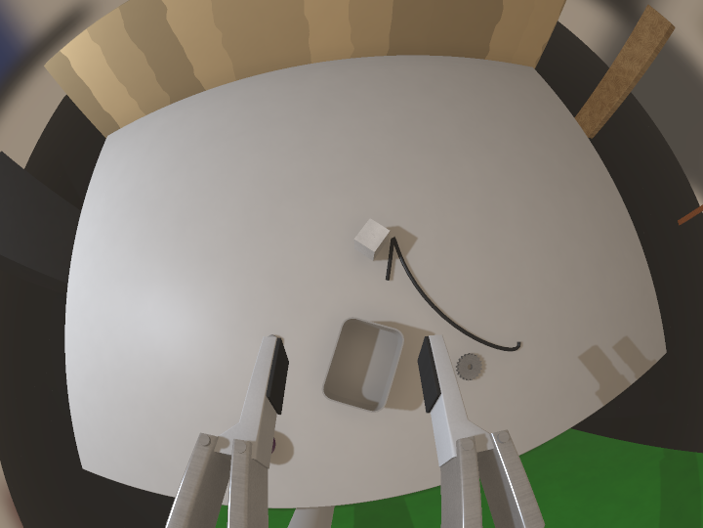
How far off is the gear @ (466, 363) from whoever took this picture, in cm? 36.1
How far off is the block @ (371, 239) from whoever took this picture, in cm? 39.1
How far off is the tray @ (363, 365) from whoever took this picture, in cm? 37.0
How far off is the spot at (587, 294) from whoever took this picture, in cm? 39.0
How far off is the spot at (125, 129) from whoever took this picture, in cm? 56.9
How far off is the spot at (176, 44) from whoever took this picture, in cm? 42.1
